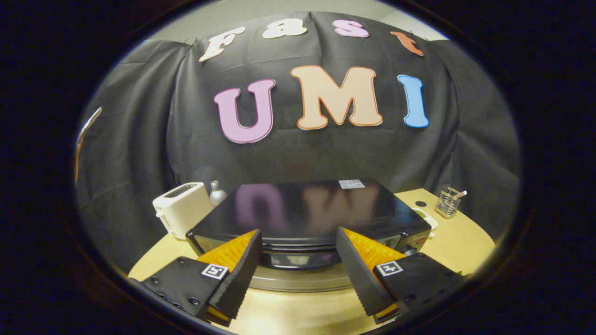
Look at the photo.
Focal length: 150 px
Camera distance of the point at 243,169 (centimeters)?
The point at 243,169 sits about 65.4 cm away.
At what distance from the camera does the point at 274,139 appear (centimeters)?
60.6 cm.
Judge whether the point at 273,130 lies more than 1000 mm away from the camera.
No
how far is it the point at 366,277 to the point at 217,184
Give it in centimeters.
Best guess: 47.9 cm.
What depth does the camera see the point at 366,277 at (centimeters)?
I'd estimate 6.3 cm.
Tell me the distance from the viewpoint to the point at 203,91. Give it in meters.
Around 0.534 m.
